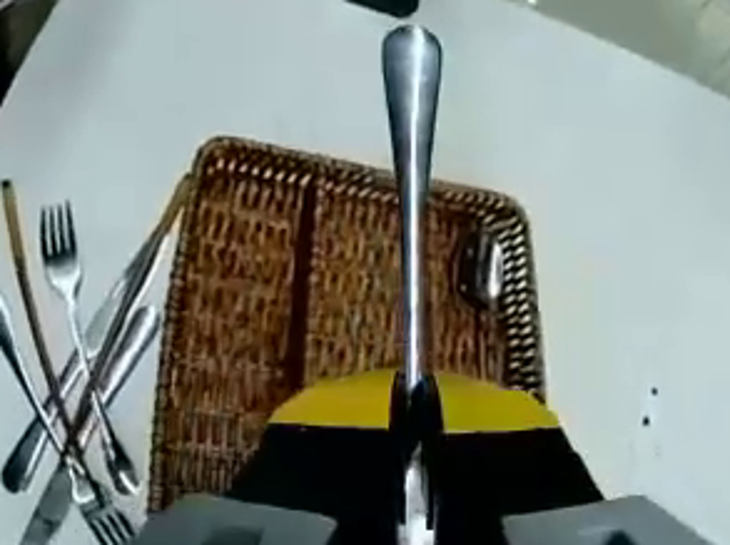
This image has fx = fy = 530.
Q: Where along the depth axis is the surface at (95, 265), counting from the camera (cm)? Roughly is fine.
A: 33 cm, roughly.
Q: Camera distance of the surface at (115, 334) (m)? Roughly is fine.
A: The surface at (115, 334) sits about 0.32 m away.
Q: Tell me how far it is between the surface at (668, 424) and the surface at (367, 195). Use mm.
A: About 369 mm.
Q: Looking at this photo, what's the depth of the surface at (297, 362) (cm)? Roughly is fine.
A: About 35 cm.
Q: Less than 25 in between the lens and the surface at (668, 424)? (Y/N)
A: Y.
